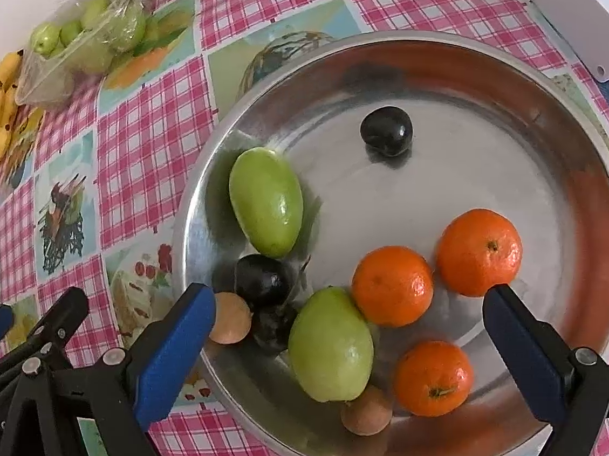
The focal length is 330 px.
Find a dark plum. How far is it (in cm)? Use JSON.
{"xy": [385, 131], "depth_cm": 16.5}
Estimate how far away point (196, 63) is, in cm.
22.6
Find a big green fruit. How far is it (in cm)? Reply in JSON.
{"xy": [328, 340], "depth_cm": 12.8}
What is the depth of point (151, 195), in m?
0.202
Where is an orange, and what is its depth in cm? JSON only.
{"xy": [391, 284], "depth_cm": 13.2}
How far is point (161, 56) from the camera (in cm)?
23.7
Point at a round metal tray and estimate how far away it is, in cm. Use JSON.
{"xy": [499, 143], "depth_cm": 16.9}
